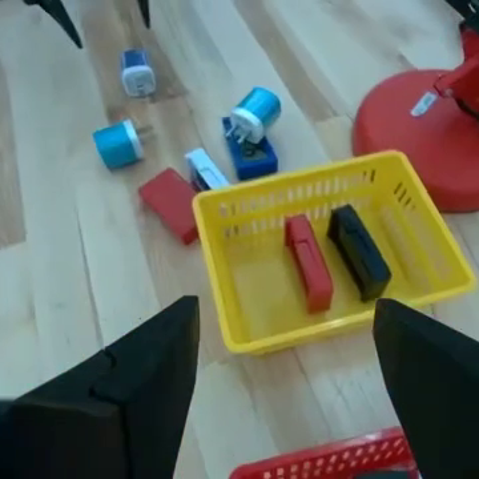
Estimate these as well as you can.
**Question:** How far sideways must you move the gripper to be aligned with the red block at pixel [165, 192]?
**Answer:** Left by 3.1 in.

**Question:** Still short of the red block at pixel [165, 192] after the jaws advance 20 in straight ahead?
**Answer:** No.

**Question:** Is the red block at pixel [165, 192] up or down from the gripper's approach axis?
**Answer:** Down.

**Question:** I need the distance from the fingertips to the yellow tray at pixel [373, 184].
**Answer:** 9.2 in.

